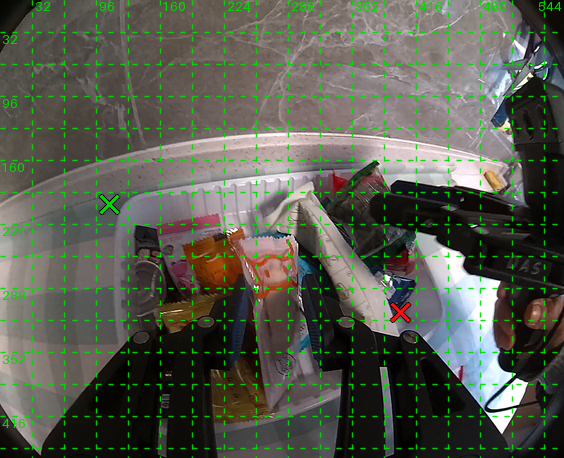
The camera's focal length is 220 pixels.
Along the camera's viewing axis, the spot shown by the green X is 17.6 cm out.
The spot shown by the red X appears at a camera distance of 18.1 cm.
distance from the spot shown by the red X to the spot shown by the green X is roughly 31.4 cm
